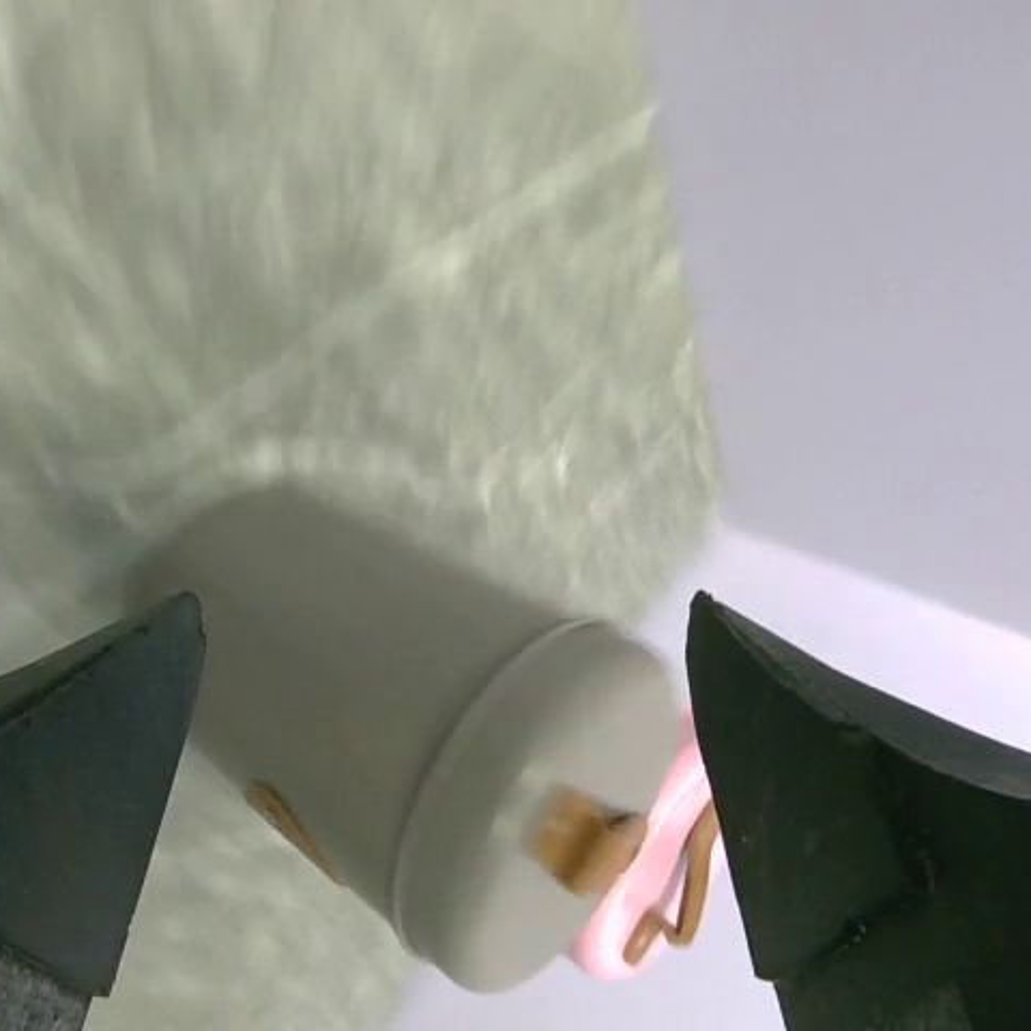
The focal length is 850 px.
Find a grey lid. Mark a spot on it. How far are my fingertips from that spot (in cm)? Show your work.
Where the fingertips would meet: pixel (438, 616), depth ≈ 14.9 cm
Grey lid: pixel (578, 714), depth ≈ 22.0 cm
Forward = object depth - fingertip depth = 22.0 - 14.9 = 7.1 cm
Right of the fingertips ≈ 3.4 cm
Down from the fingertips ≈ 3.4 cm
Straight-line distance = √(forward² + right² + down²) = √(7.1² + 3.4² + 3.4²) = 8.6 cm
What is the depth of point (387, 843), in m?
0.21
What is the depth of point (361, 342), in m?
0.33
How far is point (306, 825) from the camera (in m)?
0.24
